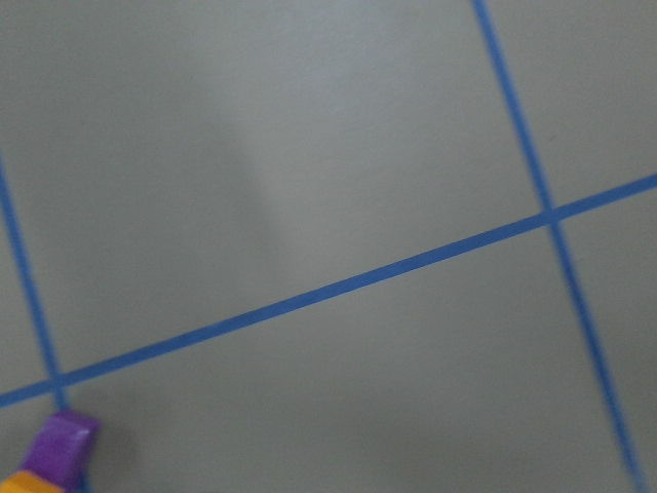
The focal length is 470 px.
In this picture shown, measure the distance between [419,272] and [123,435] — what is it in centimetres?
25.6

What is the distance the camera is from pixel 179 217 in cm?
37.0

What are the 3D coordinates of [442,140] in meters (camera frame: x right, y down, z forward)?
(0.088, -0.082, 0.370)

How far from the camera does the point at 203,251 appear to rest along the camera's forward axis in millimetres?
367

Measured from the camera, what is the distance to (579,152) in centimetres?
36.8

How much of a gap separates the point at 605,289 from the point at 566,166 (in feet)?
0.321

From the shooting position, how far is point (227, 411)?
14.13 inches

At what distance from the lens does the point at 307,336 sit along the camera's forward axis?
362 millimetres

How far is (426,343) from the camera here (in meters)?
0.360

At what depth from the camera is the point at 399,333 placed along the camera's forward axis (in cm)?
36.1

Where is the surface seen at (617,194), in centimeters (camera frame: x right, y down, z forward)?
(22.2, -3.9, 36.6)

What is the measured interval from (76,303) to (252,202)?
0.156 meters

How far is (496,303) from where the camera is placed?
361 millimetres

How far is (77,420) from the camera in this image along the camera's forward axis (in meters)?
0.343

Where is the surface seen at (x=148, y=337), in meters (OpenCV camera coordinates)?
(-0.139, 0.071, 0.364)

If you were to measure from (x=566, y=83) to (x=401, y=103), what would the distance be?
0.425ft

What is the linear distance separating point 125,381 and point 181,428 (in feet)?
0.182

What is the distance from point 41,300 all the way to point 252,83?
23.5 cm
